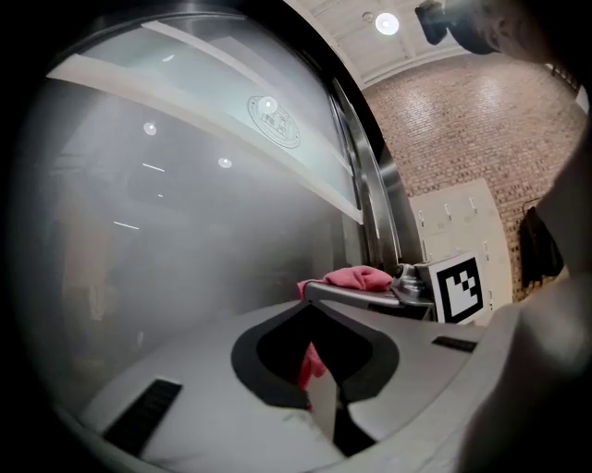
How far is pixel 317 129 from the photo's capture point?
34.9 centimetres

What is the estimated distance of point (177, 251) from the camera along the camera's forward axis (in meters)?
0.09

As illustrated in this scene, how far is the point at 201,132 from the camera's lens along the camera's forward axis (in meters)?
0.11

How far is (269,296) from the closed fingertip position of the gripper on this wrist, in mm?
63

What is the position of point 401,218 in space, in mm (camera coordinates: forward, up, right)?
(1152, 141, 952)

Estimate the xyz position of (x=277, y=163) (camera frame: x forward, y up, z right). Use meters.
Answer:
(0.197, 0.107, -0.036)

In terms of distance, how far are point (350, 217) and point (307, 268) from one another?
8.88 inches

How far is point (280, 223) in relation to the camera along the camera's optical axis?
0.18 m

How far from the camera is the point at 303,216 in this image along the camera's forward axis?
0.22 m

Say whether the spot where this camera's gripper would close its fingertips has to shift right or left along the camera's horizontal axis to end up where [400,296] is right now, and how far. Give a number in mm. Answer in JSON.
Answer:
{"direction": "right", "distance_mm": 89}

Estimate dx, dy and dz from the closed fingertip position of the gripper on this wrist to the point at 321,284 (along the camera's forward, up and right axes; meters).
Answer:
(0.046, -0.006, 0.015)

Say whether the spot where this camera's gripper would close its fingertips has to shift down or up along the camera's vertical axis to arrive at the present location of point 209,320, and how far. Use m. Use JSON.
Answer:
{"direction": "down", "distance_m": 0.023}

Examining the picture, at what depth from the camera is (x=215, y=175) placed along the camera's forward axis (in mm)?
124

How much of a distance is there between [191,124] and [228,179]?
0.08 metres

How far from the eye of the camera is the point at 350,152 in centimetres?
49.0

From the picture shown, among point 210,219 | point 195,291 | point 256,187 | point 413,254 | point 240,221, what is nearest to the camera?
point 195,291

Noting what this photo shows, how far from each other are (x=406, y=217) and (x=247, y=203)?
1.44 m

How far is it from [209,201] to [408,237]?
4.722ft

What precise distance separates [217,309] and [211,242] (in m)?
0.06

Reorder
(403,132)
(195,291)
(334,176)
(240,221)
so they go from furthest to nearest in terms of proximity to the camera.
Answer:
(403,132) → (334,176) → (240,221) → (195,291)

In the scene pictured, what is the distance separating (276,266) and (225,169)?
0.13 meters

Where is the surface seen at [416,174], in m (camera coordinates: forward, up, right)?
(1.539, 0.833, 1.618)

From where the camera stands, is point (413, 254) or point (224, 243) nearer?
point (224, 243)

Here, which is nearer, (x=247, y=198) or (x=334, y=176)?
(x=247, y=198)

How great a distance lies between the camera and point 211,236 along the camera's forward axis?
115mm

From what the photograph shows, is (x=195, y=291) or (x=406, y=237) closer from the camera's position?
(x=195, y=291)

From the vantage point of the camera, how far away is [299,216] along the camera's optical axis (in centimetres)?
21.3
